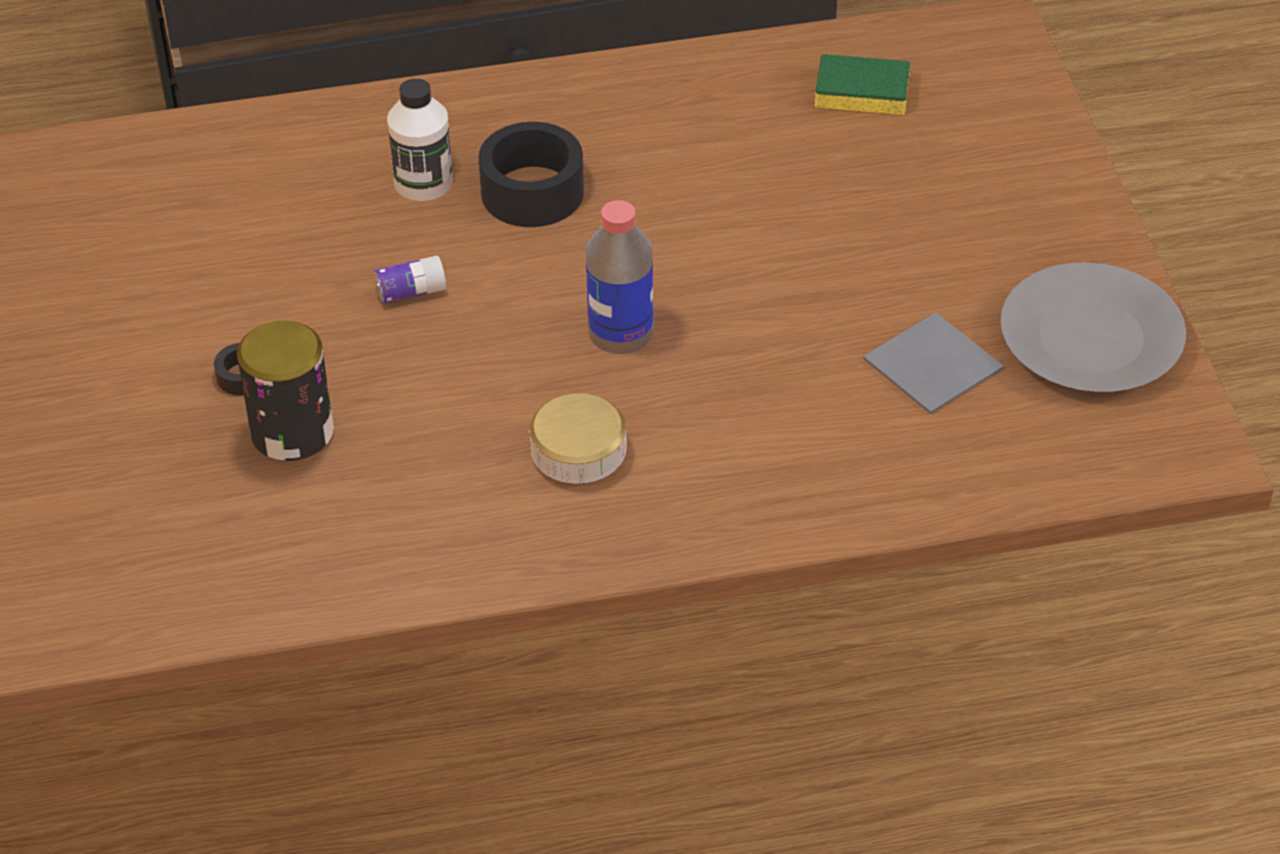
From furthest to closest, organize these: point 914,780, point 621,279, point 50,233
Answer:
point 914,780 > point 50,233 > point 621,279

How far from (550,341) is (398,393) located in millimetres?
152

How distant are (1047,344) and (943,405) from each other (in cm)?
12.5

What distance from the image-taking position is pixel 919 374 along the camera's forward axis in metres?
2.42

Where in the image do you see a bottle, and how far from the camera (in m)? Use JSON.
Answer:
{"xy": [619, 282], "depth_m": 2.384}

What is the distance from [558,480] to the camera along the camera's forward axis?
7.663ft

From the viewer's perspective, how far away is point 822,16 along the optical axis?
133.26 inches

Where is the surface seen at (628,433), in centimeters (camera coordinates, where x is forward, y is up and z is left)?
(238.1, -0.6, 1.0)

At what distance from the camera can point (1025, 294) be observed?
2478mm

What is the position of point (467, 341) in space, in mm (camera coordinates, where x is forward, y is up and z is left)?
(2463, 79, 160)

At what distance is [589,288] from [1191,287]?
4.065ft

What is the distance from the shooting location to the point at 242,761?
2.90 meters

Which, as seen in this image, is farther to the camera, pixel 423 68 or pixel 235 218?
pixel 423 68

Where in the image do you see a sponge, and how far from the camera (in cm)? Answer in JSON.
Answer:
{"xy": [862, 84], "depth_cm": 267.4}

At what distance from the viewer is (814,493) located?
232.9 centimetres

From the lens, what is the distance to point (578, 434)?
91.83 inches

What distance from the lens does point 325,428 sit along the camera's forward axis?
2356 millimetres

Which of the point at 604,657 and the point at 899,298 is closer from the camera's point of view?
the point at 899,298

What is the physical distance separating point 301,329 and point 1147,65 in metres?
1.76
